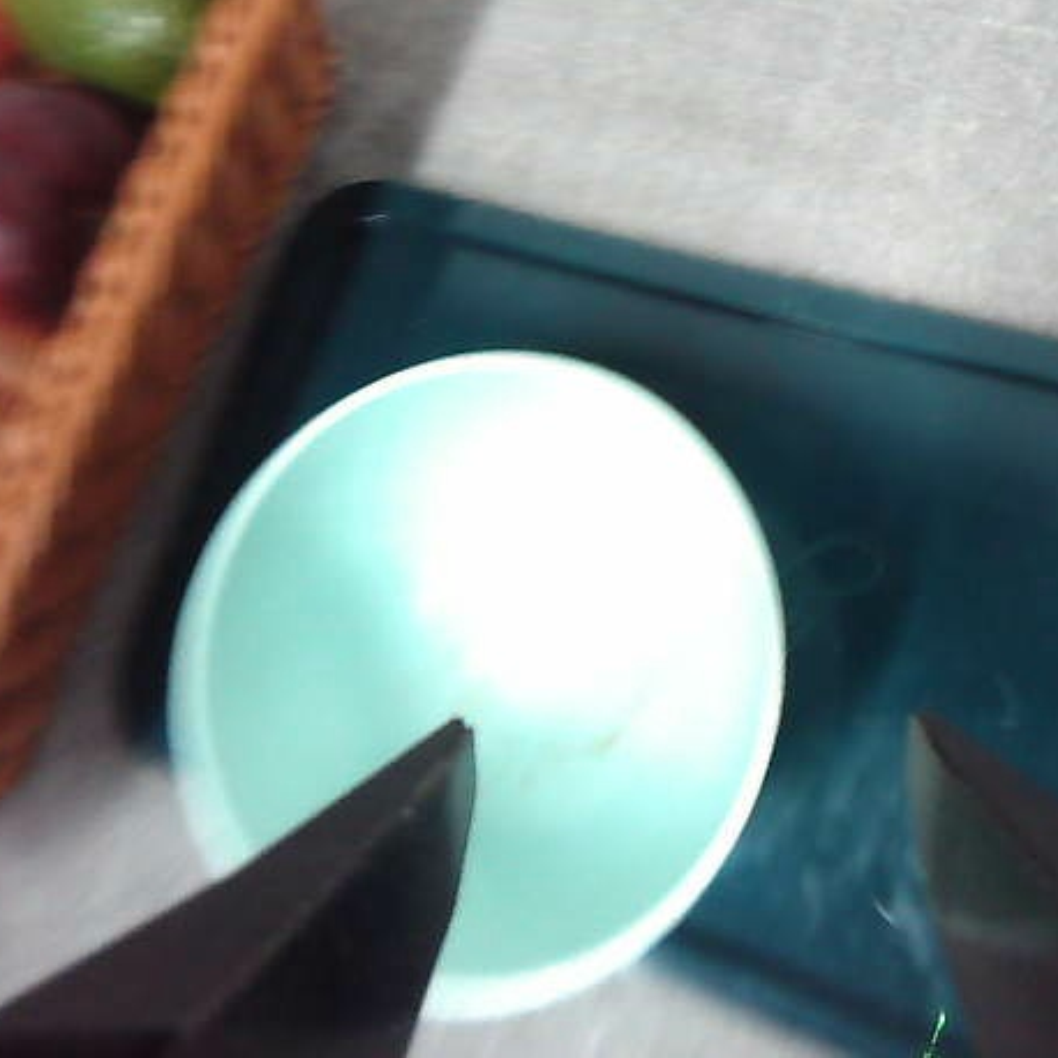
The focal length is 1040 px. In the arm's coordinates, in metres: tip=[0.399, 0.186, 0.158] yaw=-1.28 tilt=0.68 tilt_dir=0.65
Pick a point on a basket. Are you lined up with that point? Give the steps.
Basket: at (28, 544)
Spot straight below the gripper: (830, 763)
Gap right in the image ≈ -0.165 m
Gap up in the image ≈ 0.045 m
Image right, in the arm's axes = (cos(yaw), sin(yaw)) = (cos(-1.28), sin(-1.28)) = (0.287, -0.958)
Image up, in the arm's axes = (-sin(yaw), cos(yaw)) = (0.958, 0.287)
Move = gap right × image right + gap up × image up = -0.165 × (0.287, -0.958) + 0.045 × (0.958, 0.287) = (-0.004, 0.171) m
Target = tip + move = (0.399, 0.186) + (-0.004, 0.171) = (0.395, 0.357) m
Distance to move = √((-0.004)² + 0.171²) = 0.171 m
Lined up (within 0.02 m)? 0.171 ≥ 0.02, so no
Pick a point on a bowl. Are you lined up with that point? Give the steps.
Bowl: at (500, 539)
Spot straight below the gripper: (830, 763)
Gap right in the image ≈ -0.077 m
Gap up in the image ≈ 0.052 m
Image right, in the arm's axes = (cos(yaw), sin(yaw)) = (cos(-1.28), sin(-1.28)) = (0.287, -0.958)
Image up, in the arm's axes = (-sin(yaw), cos(yaw)) = (0.958, 0.287)
Move = gap right × image right + gap up × image up = -0.077 × (0.287, -0.958) + 0.052 × (0.958, 0.287) = (0.028, 0.089) m
Target = tip + move = (0.399, 0.186) + (0.028, 0.089) = (0.427, 0.275) m
Distance to move = √(0.028² + 0.089²) = 0.093 m
Lined up (within 0.02 m)? 0.093 ≥ 0.02, so no
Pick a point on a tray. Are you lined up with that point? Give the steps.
Tray: at (1054, 544)
Spot straight below the gripper: (830, 763)
Gap right in the image ≈ 0.052 m
Gap up in the image ≈ 0.048 m
Image right, in the arm's axes = (cos(yaw), sin(yaw)) = (cos(-1.28), sin(-1.28)) = (0.287, -0.958)
Image up, in the arm's axes = (-sin(yaw), cos(yaw)) = (0.958, 0.287)
Move = gap right × image right + gap up × image up = 0.052 × (0.287, -0.958) + 0.048 × (0.958, 0.287) = (0.061, -0.036) m
Target = tip + move = (0.399, 0.186) + (0.061, -0.036) = (0.460, 0.150) m
Distance to move = √(0.061² + (-0.036)²) = 0.071 m
Lined up (within 0.02 m)? 0.071 ≥ 0.02, so no
